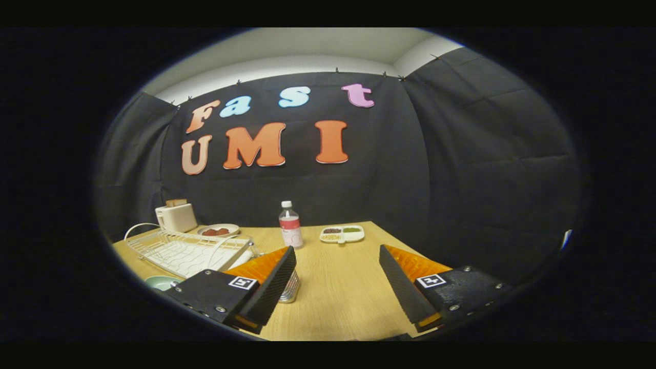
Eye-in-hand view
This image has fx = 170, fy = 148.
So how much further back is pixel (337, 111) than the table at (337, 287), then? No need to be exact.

Pixel (337, 111) is farther by 49 cm.

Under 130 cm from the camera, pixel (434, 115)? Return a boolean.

True

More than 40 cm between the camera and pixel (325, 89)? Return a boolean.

True

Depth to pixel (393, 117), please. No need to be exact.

The camera is 76 cm from pixel (393, 117).

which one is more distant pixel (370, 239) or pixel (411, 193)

Pixel (411, 193) is farther.

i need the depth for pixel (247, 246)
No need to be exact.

It's roughly 35 cm from the lens.

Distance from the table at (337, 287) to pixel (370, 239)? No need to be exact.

30 cm

